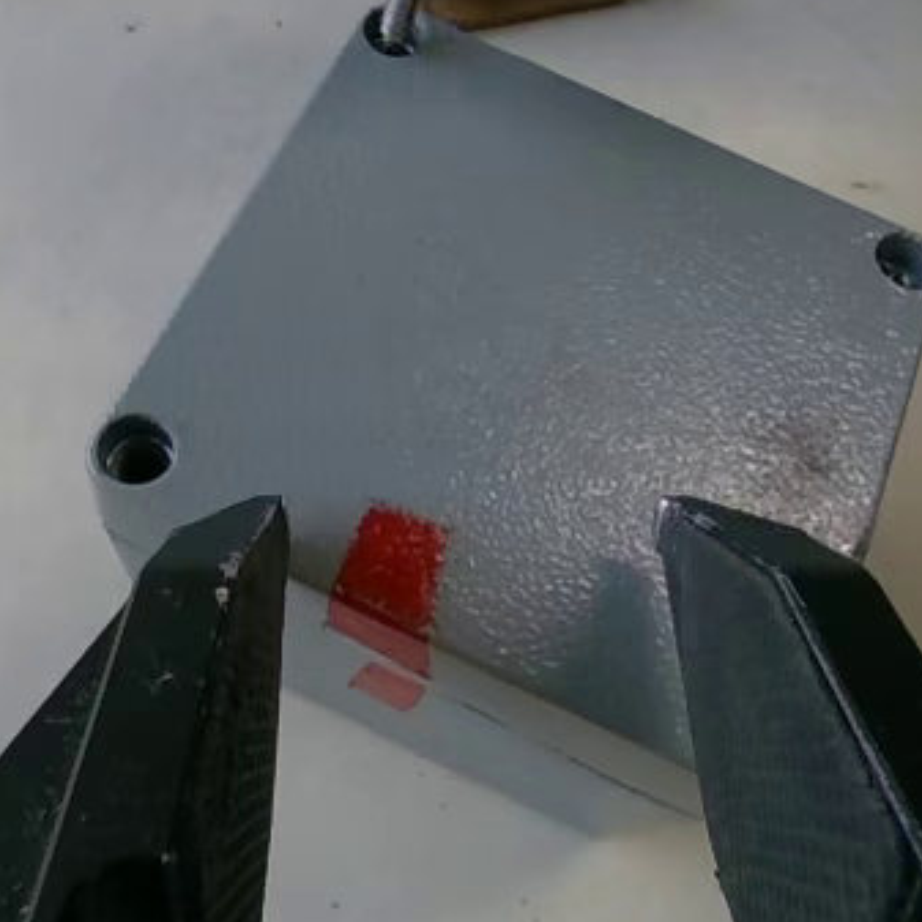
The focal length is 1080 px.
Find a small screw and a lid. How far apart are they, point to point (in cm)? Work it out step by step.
Small screw: at (395, 15), depth ~ 12.6 cm
Lid: at (562, 343), depth ~ 11.6 cm
Offset in the image plane ~ 4.3 cm
Depth offset = 12.6 - 11.6 = 1.0 cm
Total distance = sqrt(offset in the image plane**2 + depth offset**2) = sqrt(4.3**2 + 1.0**2) = 4.4 cm
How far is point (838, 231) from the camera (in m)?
0.13
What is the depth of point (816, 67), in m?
0.21
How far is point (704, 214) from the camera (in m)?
0.12
